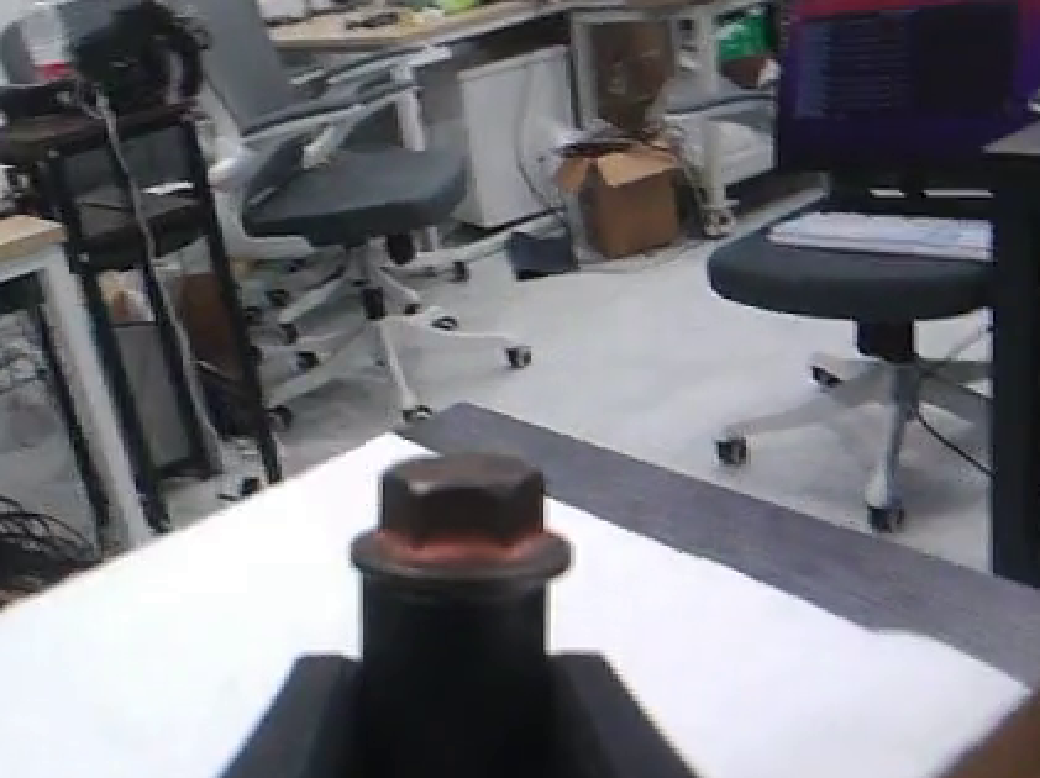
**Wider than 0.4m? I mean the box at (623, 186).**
nope

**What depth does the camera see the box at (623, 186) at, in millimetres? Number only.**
3529

